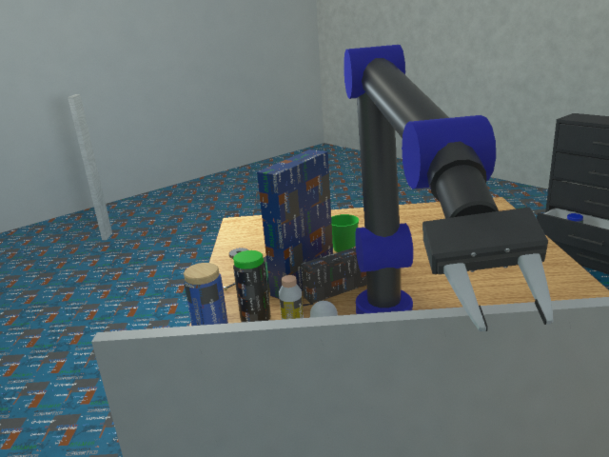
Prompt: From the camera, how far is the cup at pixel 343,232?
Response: Roughly 53.6 in

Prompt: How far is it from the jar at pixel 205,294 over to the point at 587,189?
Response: Roughly 79.6 in

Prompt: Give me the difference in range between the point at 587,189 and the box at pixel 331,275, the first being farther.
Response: Roughly 47.4 in

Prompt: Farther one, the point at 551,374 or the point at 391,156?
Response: The point at 391,156

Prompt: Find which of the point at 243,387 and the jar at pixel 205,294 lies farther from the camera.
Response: The jar at pixel 205,294

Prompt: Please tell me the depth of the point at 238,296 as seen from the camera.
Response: Roughly 42.5 in

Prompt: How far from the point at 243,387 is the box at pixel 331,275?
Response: Roughly 20.6 in

